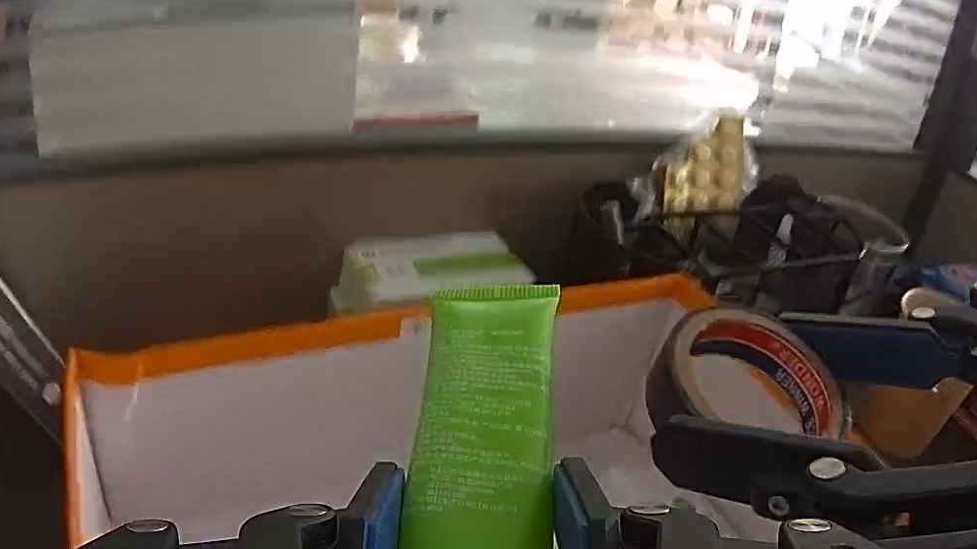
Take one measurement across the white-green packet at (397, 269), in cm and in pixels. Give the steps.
True size ≈ 10.1 cm
Edges: (336, 281), (510, 249)
Size in pixels = √((510 − 336)² + (281 − 249)²) = 177 px
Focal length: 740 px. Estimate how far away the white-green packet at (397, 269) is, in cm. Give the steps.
Depth = focal length × true size / size in pixels = 740 × 10.1 / 177 = 42.2 cm
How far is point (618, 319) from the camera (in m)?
0.355
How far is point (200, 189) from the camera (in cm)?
34.9
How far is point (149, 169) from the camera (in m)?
0.332
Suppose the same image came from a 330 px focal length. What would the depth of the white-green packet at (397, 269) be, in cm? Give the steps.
Depth = focal length × true size / size in pixels = 330 × 10.1 / 177 = 18.8 cm
